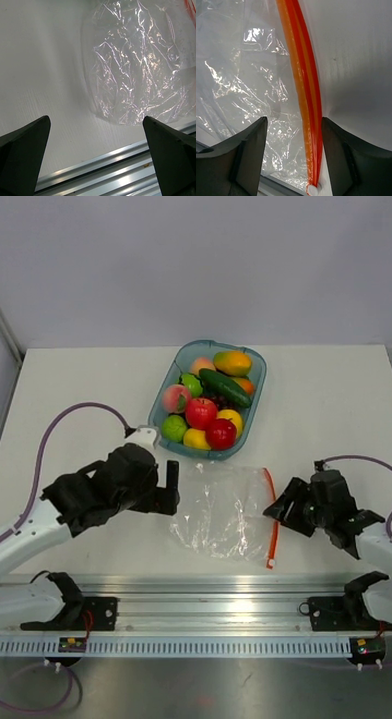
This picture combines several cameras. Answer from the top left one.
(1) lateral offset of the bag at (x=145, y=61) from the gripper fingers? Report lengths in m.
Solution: Right by 0.089 metres
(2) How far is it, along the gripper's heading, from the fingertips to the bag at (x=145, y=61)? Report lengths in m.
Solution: 0.179 metres
